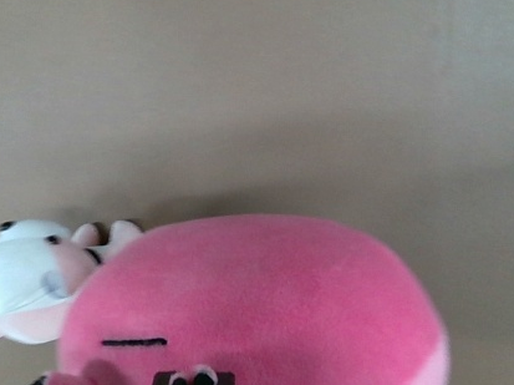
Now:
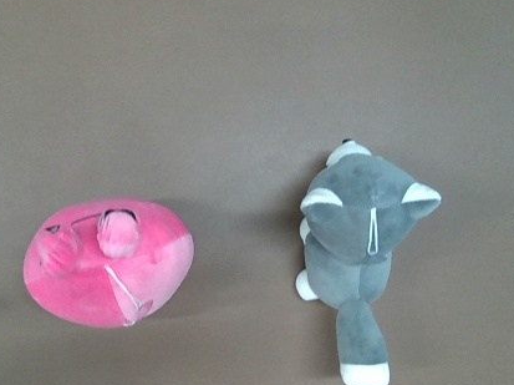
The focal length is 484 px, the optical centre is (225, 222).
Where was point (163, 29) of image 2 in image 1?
out of view
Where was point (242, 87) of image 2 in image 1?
out of view
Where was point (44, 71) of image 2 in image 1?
out of view
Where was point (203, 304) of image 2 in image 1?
out of view
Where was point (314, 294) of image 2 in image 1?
out of view
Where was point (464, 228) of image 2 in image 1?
out of view
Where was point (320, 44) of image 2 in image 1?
out of view
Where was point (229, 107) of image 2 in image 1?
out of view
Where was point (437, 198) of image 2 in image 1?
out of view
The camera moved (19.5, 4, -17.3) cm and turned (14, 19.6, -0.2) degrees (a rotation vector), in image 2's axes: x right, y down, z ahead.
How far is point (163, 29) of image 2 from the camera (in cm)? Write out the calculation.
In image 1: out of view, so can't triangulate
Depth ≈ 62.1 cm
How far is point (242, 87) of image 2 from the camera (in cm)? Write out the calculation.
In image 1: out of view, so can't triangulate
Depth ≈ 62.4 cm
